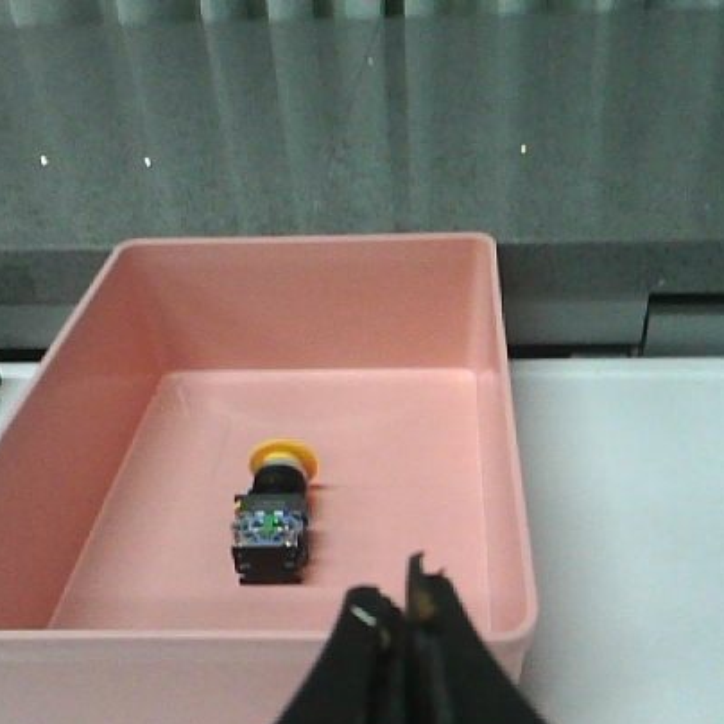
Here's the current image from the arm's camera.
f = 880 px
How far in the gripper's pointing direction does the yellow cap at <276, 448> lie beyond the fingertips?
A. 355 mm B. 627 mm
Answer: A
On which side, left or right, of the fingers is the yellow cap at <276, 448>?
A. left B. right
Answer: A
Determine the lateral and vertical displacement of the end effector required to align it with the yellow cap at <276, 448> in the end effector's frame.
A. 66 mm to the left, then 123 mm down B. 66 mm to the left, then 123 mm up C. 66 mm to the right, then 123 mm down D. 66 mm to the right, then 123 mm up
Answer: A
